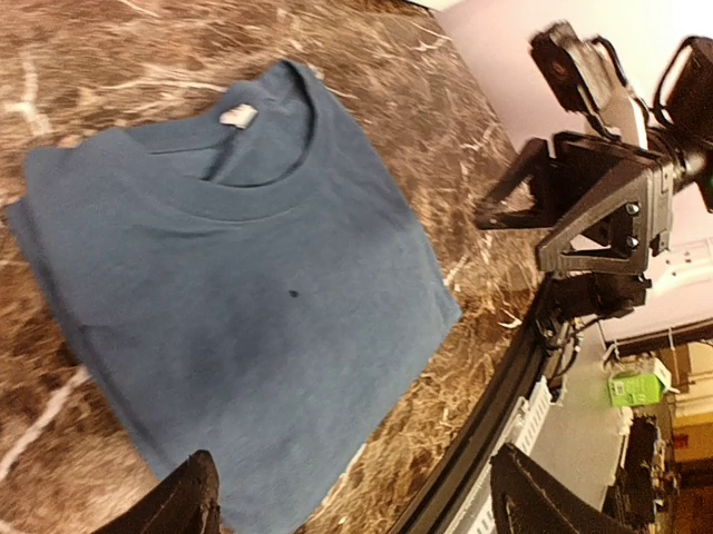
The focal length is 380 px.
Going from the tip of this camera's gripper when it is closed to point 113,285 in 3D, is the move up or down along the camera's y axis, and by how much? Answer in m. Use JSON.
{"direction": "up", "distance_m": 0.047}

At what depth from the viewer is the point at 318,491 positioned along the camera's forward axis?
0.185 metres

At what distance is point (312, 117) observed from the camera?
0.261 m

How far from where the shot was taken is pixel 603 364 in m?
0.648

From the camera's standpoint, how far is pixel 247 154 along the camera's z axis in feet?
0.695

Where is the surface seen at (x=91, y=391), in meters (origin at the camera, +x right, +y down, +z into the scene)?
(-0.125, 0.060, 0.153)

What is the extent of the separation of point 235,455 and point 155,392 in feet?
0.164

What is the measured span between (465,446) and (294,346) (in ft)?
0.703

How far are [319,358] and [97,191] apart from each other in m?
0.145

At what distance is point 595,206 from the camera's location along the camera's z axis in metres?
0.168

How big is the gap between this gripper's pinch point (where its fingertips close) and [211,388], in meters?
0.100

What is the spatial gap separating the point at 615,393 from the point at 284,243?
0.789 m

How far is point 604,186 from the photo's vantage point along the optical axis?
17.0cm

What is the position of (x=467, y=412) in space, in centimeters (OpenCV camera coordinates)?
(11.2, 13.4, 32.7)

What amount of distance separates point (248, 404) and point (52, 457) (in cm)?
10.7

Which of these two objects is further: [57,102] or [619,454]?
[619,454]

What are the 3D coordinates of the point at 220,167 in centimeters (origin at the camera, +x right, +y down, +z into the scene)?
(-7.0, -5.6, 19.8)

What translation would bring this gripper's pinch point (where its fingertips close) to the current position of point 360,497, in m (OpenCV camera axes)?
(0.007, 0.105, 0.140)

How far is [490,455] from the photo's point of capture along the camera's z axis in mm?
334

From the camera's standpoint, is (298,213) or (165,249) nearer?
(165,249)

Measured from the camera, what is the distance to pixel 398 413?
274 mm

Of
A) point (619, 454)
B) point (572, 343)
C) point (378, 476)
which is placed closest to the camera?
point (378, 476)

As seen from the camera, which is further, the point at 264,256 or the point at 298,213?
the point at 298,213

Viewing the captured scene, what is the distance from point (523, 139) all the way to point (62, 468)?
749mm

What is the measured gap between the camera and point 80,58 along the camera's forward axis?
180mm

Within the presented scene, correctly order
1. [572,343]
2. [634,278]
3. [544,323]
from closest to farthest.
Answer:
[634,278] → [544,323] → [572,343]

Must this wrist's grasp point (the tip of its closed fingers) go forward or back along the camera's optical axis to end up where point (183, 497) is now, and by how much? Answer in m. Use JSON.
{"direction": "back", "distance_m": 0.022}
